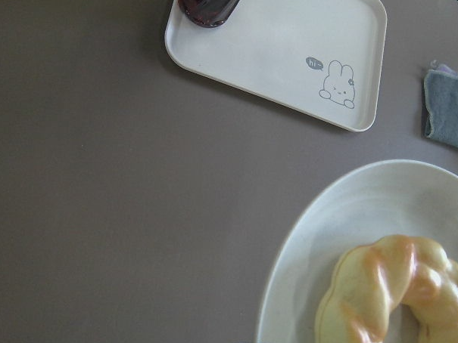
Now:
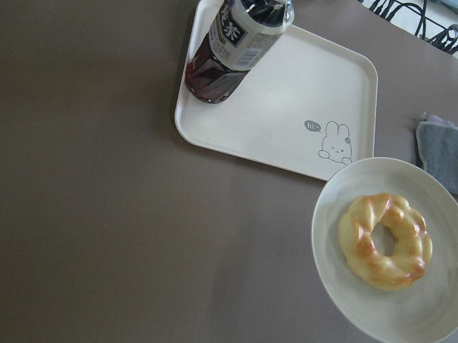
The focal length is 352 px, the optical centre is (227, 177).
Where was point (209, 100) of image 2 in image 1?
[203, 23]
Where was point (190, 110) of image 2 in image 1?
[182, 33]
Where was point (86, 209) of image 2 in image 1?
[64, 126]
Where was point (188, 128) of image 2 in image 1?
[180, 51]
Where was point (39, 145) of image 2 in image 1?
[14, 53]
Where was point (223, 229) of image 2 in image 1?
[213, 162]
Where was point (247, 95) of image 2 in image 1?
[245, 23]
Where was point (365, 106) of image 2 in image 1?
[371, 49]
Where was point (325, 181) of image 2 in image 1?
[325, 123]
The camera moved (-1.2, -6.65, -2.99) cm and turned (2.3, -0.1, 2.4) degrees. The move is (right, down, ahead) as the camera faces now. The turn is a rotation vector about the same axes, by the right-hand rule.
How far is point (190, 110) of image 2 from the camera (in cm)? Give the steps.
Match in image 1: (182, 33)
Lens distortion: small
Without the rotation = (182, 33) rotated by (-2.3, 0.1, -2.4) degrees = (178, 51)
Shift in y = 51 − 110 = -59 px
Pixels from centre = 51 − 177 = -126 px
Depth = (focal length × move down − pixels from centre × move ahead) / shift = (352 × (-6.65) − (-126) × (-2.99)) / (-59) = (-2340.8 − 376.74) / (-59) = -2717.54 / (-59) = 46.1 cm
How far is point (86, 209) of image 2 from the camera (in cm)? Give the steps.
Match in image 1: (64, 126)
Lens distortion: small
Without the rotation = (64, 126) rotated by (-2.3, 0.1, -2.4) degrees = (64, 147)
Shift in y = 147 − 209 = -62 px
Pixels from centre = 147 − 177 = -30 px
Depth = (focal length × move down − pixels from centre × move ahead) / shift = (352 × (-6.65) − (-30) × (-2.99)) / (-62) = (-2340.8 − 89.7) / (-62) = -2430.5 / (-62) = 39.2 cm
